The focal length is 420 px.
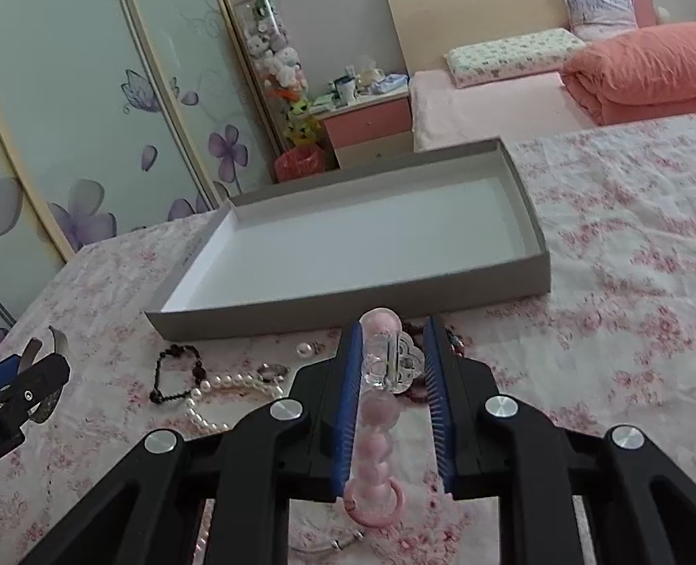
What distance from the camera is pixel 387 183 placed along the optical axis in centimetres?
43.5

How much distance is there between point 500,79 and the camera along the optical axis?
1.544m

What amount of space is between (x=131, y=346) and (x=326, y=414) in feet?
1.182

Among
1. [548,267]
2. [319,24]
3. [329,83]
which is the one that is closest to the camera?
[548,267]

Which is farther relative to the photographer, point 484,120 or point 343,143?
point 343,143

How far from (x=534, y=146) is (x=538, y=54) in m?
1.454

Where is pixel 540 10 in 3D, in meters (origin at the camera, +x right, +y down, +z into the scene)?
(0.975, -1.384, 1.632)

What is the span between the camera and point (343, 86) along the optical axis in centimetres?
193.4

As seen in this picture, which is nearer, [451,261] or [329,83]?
[451,261]

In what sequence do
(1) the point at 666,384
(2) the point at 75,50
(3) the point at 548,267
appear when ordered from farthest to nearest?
(2) the point at 75,50
(3) the point at 548,267
(1) the point at 666,384

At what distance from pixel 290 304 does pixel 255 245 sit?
0.168 m

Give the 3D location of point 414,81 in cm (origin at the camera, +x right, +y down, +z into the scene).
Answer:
(31.8, -100.1, 188.4)

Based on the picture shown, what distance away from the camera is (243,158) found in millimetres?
2024

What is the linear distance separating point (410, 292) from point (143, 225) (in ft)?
4.382

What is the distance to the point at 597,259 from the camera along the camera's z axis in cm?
25.7

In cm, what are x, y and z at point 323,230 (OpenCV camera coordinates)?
(-2.4, -5.1, 41.4)

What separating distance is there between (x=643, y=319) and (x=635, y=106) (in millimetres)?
1033

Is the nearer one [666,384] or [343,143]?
[666,384]

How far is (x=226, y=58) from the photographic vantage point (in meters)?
1.914

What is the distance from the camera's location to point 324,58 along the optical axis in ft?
6.775

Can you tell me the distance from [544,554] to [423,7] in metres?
2.254

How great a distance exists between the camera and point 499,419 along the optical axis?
0.226ft

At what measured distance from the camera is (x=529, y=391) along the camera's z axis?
0.206m
